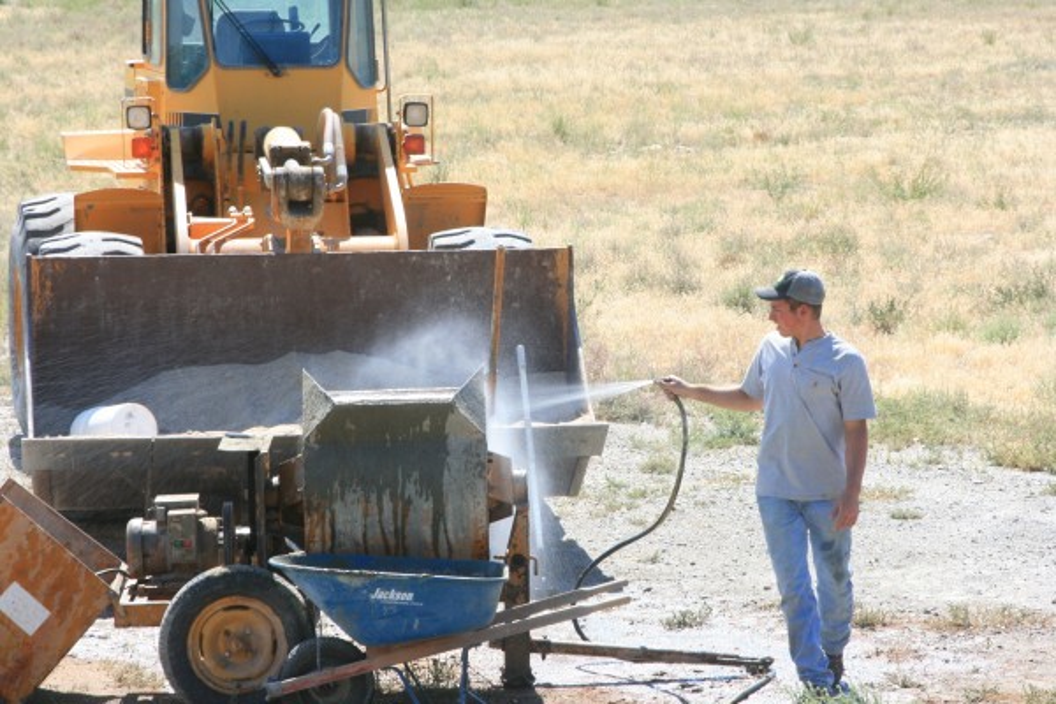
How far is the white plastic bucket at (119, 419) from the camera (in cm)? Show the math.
Opposite edges: (70, 425), (158, 425)
True size ~ 37.0 cm
Size in the image = 158 - 70 = 88 px
Focal length ~ 3490 px
Distance = focal length * true size / size in the image = 3490 * 37.0 / 88 = 1467.4 cm
